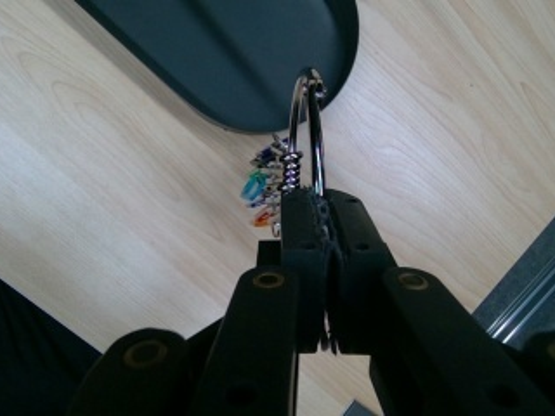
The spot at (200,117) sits 0.302 m from the camera.
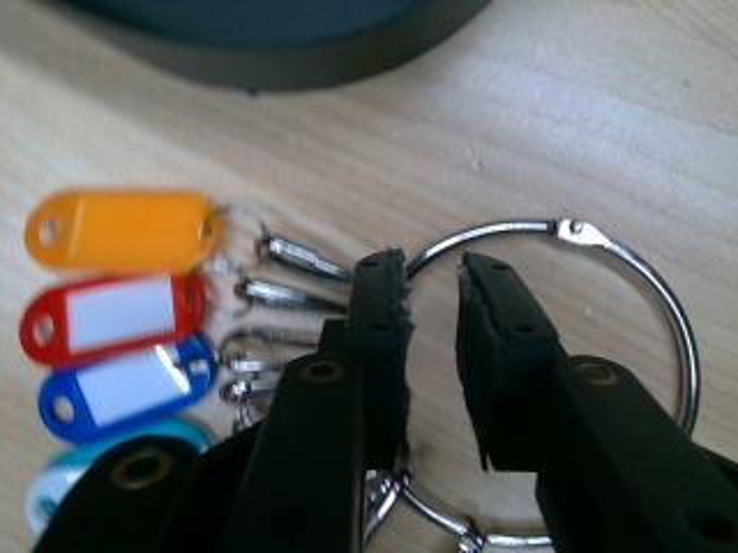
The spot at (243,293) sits 0.130 m from the camera.
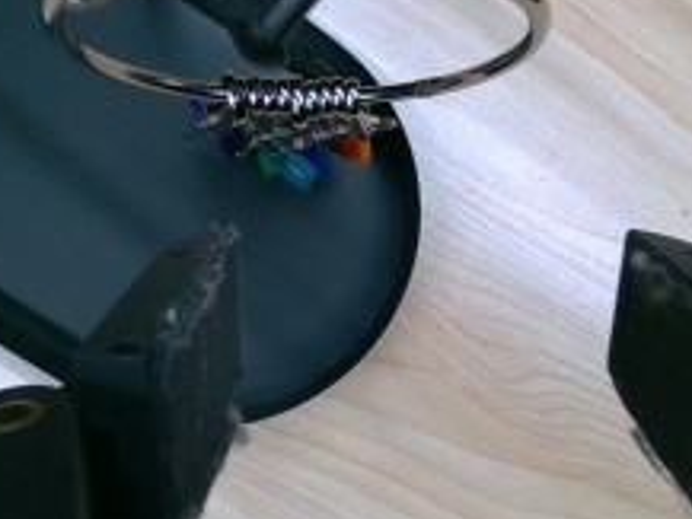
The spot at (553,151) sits 0.290 m from the camera.
